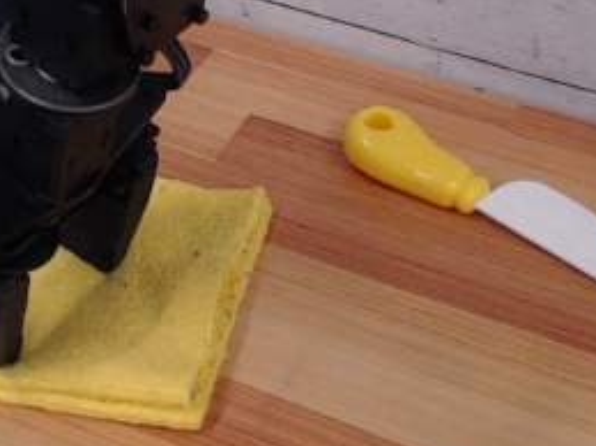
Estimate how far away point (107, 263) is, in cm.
47.8
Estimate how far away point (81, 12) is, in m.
0.355
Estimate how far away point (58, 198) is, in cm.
40.5
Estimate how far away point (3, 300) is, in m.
0.404
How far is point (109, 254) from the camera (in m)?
0.474
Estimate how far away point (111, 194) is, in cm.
45.4
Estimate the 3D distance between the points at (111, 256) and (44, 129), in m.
0.094
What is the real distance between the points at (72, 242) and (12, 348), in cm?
6.3
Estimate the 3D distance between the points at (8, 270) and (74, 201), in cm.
2.8
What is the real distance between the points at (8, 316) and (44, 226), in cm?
3.1
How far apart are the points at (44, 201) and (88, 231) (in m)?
0.067
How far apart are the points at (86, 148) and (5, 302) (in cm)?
5.0
